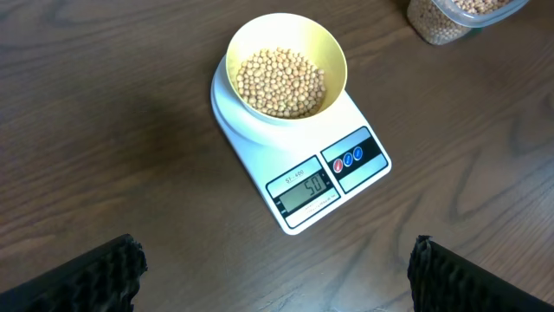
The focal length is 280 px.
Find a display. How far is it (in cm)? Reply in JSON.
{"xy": [310, 186], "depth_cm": 30.7}
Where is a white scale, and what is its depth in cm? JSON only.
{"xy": [312, 161], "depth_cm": 31.3}
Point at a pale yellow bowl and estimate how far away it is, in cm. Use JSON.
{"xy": [283, 30], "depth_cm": 30.3}
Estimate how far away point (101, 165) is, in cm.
30.4
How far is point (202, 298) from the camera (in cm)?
28.0
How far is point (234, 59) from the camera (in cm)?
28.1
